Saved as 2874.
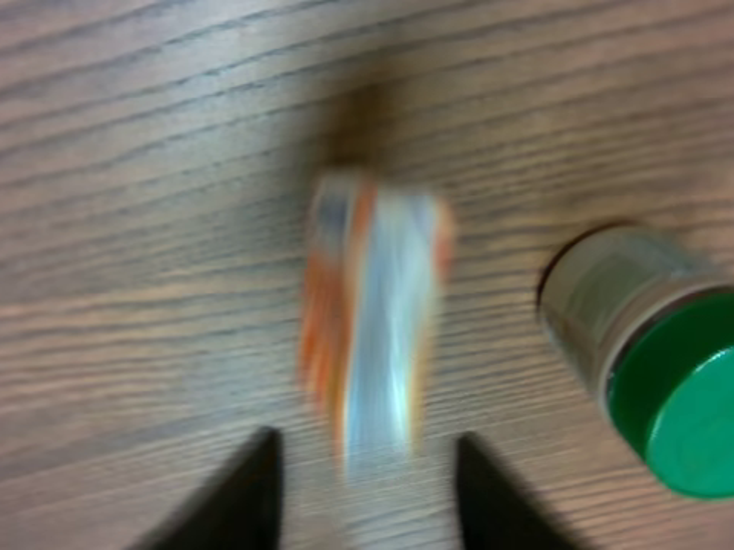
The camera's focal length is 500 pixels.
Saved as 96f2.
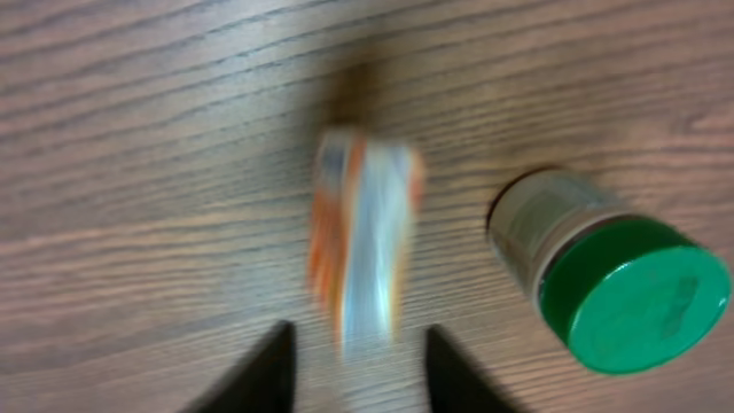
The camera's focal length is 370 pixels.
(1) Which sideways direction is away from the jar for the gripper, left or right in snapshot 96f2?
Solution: left
